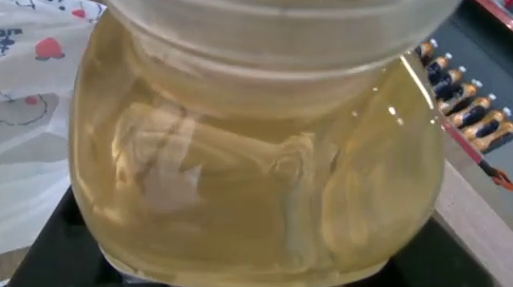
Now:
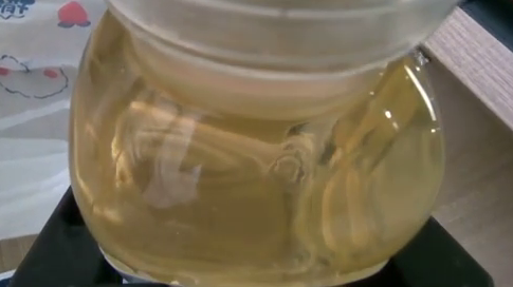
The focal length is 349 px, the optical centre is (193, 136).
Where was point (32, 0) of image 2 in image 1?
[12, 41]
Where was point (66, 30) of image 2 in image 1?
[43, 62]
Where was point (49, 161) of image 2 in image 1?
[37, 181]
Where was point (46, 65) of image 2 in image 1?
[26, 94]
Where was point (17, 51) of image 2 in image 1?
[1, 84]
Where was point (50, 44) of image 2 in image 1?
[30, 76]
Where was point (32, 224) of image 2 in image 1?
[26, 238]
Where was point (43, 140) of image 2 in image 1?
[29, 163]
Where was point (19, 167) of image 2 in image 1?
[11, 189]
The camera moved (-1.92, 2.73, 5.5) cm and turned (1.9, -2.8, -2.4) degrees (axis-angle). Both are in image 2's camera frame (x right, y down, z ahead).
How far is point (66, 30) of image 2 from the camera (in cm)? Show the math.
Same point in image 1: (43, 62)
Lens distortion: small
Without the rotation = (43, 62) rotated by (-1.9, 2.8, 2.4) degrees = (67, 70)
Disparity in y = 70 - 30 = 40 px
Pixels from centre = 70 - 136 = -66 px
Depth = (focal length * move down - pixels from centre * move ahead) / disparity = (349 * 2.73 - (-66) * 5.5) / 40 = (952.77 - (-363)) / 40 = 1315.77 / 40 = 32.9 cm
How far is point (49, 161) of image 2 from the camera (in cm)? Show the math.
Same point in image 1: (37, 181)
Lens distortion: small
Without the rotation = (37, 181) rotated by (-1.9, 2.8, 2.4) degrees = (54, 186)
Disparity in y = 186 - 161 = 25 px
Pixels from centre = 186 - 136 = 50 px
Depth = (focal length * move down - pixels from centre * move ahead) / disparity = (349 * 2.73 - 50 * 5.5) / 25 = (952.77 - 275) / 25 = 677.77 / 25 = 27.1 cm
